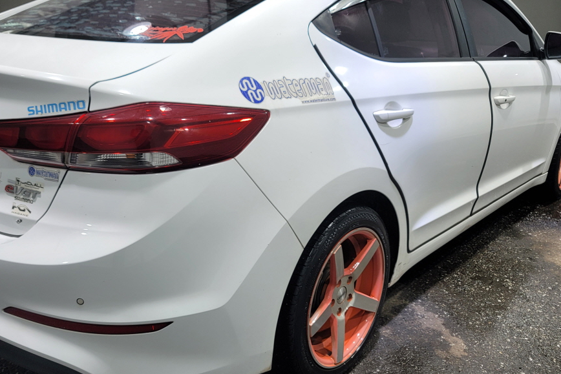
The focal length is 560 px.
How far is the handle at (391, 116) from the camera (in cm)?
180.1
